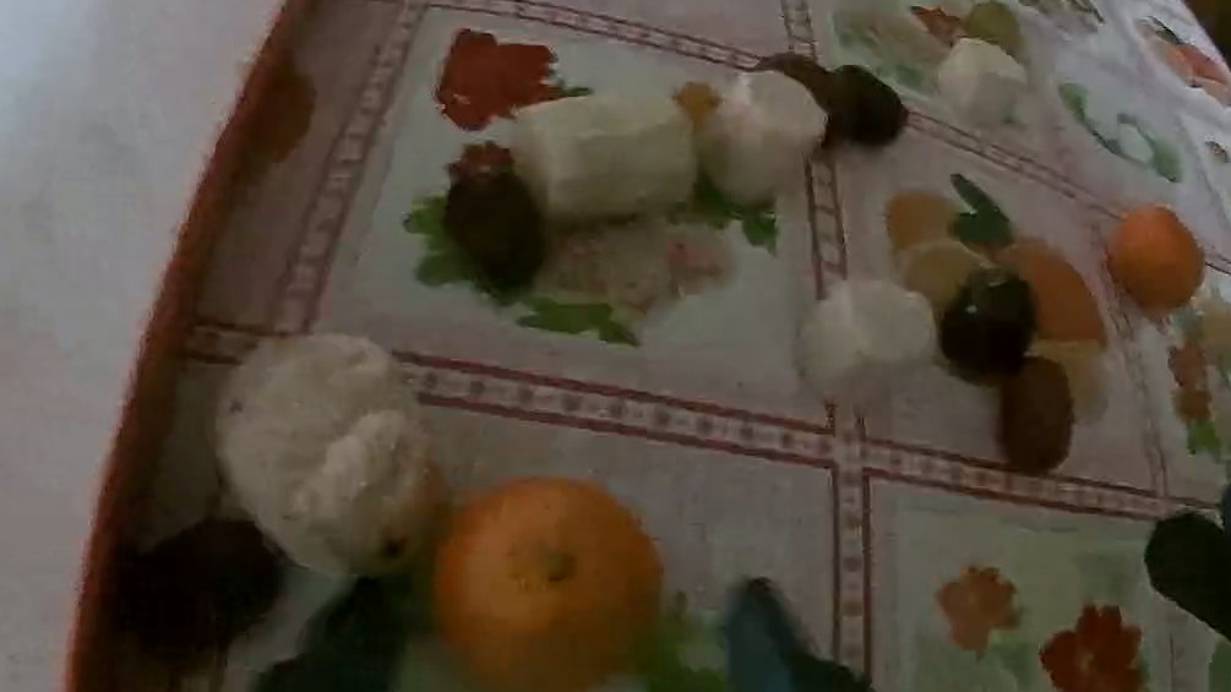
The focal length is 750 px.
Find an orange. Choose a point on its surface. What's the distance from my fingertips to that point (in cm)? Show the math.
Where the fingertips would meet: at (555, 595), depth ≈ 13.1 cm
Orange: at (544, 570), depth ≈ 10.3 cm
Ahead = object depth - fingertip depth = 10.3 - 13.1 = -2.8 cm
Right of the fingertips ≈ -0.2 cm
Down from the fingertips ≈ -1.1 cm
Total distance = √(ahead² + right² + down²) = √((-2.8)² + (-0.2)² + (-1.1)²) = 3.0 cm
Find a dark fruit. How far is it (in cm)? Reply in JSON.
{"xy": [986, 326], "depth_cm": 15.9}
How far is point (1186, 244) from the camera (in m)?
0.182
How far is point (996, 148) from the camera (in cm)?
21.7
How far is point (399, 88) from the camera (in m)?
0.175
